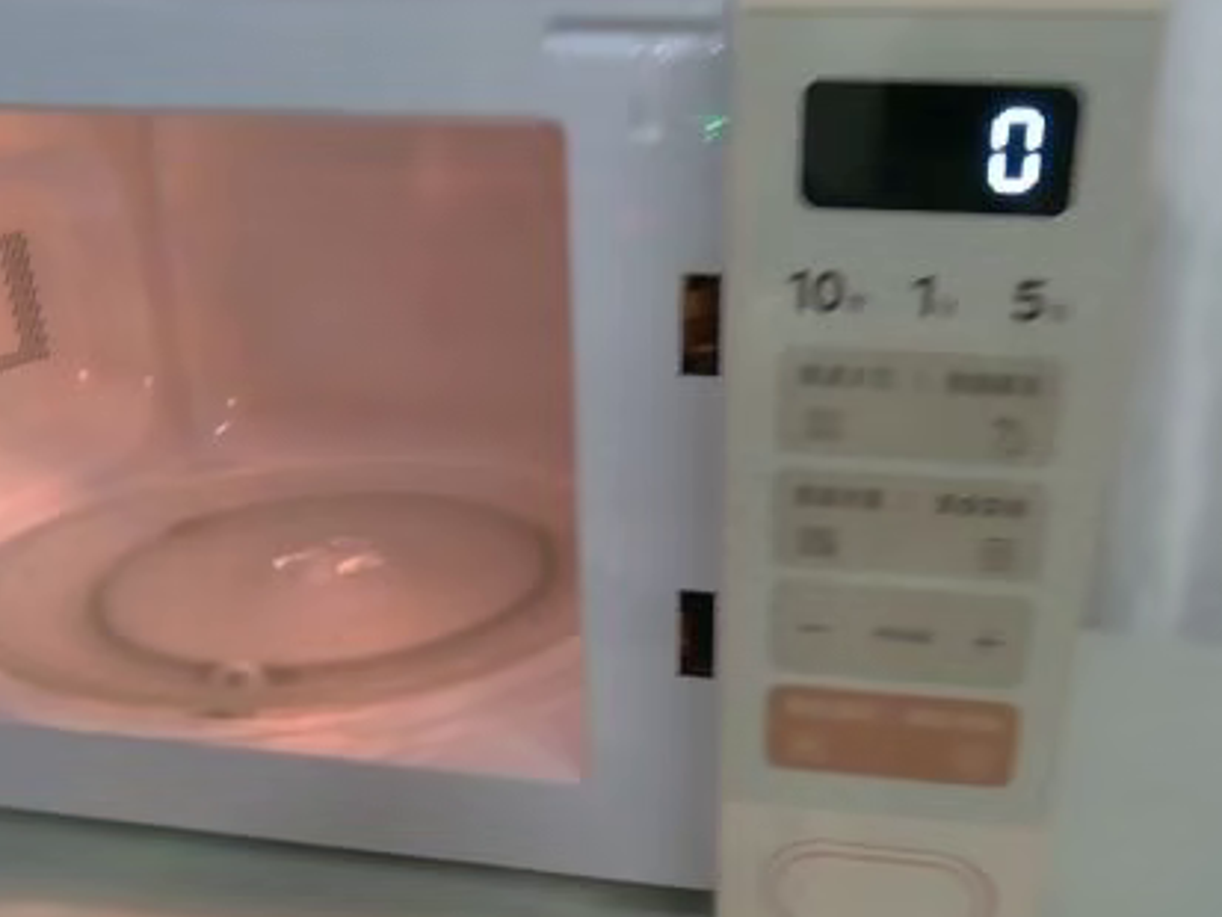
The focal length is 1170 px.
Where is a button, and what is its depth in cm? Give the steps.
Pixel: (877, 891)
Edges: (769, 882), (996, 905)
Span in pixels = sqrt((996 - 769)**2 + (905 - 882)**2) = 228 px
True span ~ 5.5 cm
Depth = focal length * true span / span in pixels = 1170 * 5.5 / 228 = 28.2 cm
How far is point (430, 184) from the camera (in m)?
0.563
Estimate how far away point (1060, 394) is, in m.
0.232
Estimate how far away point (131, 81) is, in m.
0.239
